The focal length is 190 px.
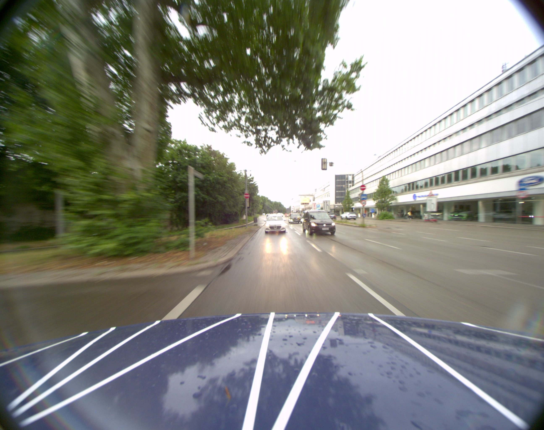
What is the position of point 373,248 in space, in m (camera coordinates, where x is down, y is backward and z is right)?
(1.41, -8.51, 4.48)

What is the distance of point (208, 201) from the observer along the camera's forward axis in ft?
77.4

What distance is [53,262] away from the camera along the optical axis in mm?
7151

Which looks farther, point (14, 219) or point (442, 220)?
point (442, 220)

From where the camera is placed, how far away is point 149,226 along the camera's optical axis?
714cm

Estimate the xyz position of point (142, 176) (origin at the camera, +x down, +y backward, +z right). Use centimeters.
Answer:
(-139, -656, -449)

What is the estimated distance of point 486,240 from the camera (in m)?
10.1

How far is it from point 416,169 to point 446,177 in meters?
5.42

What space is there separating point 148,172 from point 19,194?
18.6 meters

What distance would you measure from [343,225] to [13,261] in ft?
74.2

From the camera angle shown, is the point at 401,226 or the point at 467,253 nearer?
the point at 467,253

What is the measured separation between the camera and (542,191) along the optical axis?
16.9 m

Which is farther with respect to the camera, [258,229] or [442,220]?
[442,220]

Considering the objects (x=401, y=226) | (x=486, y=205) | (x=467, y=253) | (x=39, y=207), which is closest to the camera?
(x=467, y=253)

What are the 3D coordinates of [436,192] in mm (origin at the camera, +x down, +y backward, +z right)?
(-3819, -30002, 25640)

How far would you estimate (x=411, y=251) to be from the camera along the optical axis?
25.4 feet

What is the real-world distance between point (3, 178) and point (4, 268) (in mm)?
12424

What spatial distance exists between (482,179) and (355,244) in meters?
25.1

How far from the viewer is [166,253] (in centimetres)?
746

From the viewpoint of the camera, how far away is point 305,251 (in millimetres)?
8299

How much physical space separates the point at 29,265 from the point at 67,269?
57.5 inches

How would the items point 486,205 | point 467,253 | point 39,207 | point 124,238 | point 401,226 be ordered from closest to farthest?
point 124,238
point 467,253
point 39,207
point 401,226
point 486,205

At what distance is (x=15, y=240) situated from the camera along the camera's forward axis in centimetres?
1319
